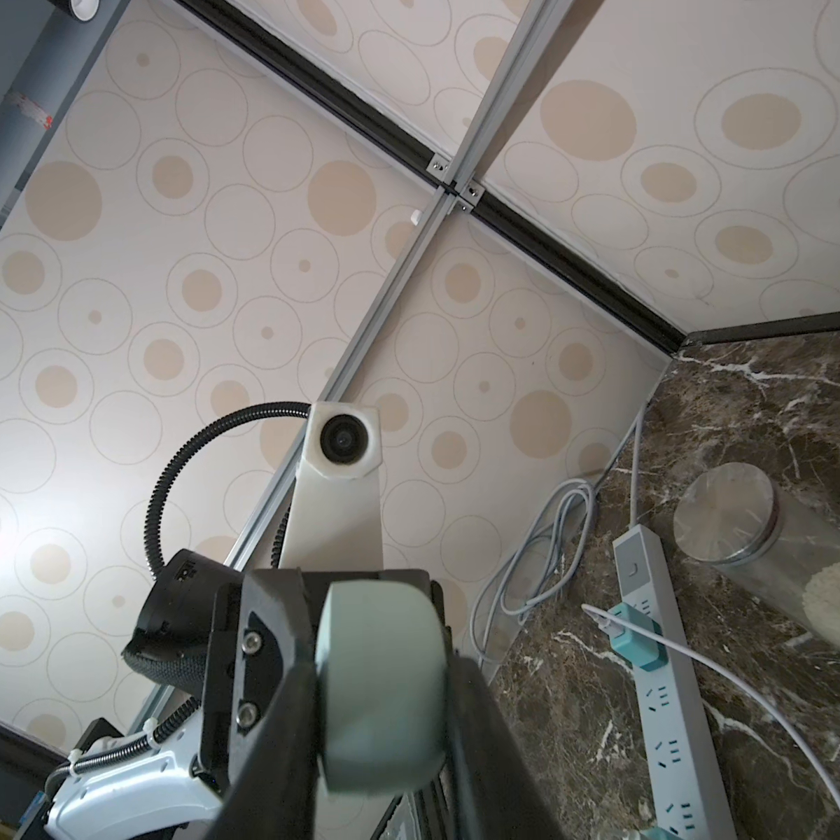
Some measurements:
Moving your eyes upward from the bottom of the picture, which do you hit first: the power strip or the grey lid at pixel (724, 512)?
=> the power strip
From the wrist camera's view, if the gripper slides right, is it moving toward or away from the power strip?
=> toward
